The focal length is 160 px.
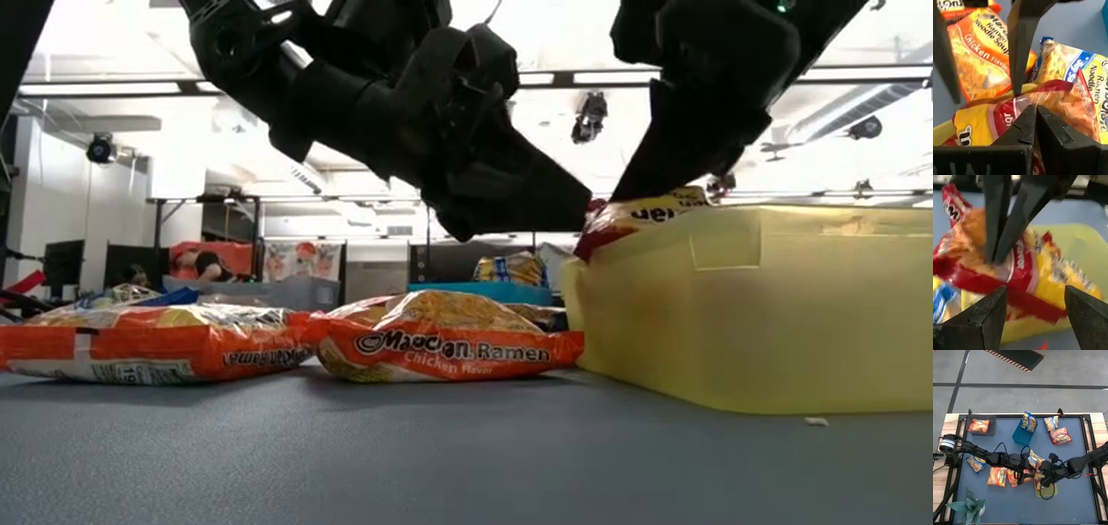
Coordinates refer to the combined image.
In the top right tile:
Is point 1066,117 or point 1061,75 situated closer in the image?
point 1066,117

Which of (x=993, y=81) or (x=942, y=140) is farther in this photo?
(x=993, y=81)

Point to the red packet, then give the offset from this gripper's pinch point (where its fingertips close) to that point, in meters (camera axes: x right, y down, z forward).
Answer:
(1014, 109), offset (-0.017, -0.003, 0.003)

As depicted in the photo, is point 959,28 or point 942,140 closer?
point 942,140

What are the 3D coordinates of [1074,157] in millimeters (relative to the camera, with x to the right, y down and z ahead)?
(16, 21, 48)

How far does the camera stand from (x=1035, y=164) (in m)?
0.086

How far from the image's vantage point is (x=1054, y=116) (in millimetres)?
87

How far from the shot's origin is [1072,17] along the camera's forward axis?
28.1cm

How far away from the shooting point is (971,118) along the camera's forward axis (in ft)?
0.393

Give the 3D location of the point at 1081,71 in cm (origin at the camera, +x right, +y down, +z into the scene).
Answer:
(7.7, -2.0, 19.7)

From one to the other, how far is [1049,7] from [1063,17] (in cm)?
19.2

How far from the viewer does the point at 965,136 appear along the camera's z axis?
4.57 inches

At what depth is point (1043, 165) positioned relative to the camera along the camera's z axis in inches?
3.46

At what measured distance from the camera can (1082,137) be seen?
0.209ft

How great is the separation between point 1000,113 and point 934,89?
0.489ft

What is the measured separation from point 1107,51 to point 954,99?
0.244m

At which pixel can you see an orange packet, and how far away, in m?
(983, 46), 0.199 m

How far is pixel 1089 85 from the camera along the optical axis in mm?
193

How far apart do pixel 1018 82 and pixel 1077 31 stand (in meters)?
0.199
